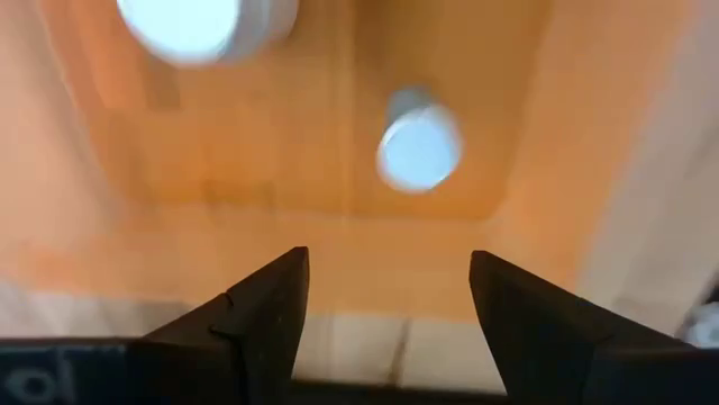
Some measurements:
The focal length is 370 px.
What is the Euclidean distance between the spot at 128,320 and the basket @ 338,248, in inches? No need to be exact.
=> The distance is about 7 in.
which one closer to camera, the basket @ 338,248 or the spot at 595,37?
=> The spot at 595,37 is nearer the lens.
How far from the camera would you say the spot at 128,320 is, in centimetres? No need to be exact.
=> The camera is 27 cm from the spot at 128,320.
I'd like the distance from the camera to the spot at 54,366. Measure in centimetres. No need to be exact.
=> That's 4 cm.
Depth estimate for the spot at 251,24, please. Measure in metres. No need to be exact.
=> Roughly 0.10 m.
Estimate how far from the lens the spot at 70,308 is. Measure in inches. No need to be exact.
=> I'd say 11 in.
